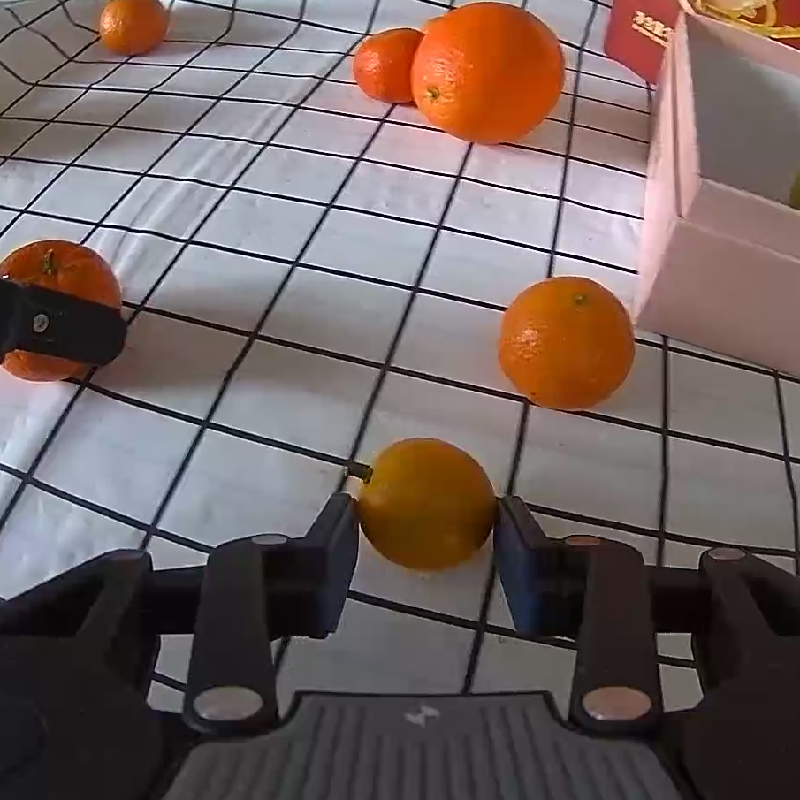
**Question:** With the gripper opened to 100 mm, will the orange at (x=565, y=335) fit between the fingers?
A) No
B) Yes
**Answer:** B

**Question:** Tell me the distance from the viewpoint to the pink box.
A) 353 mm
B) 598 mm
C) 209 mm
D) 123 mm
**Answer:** C

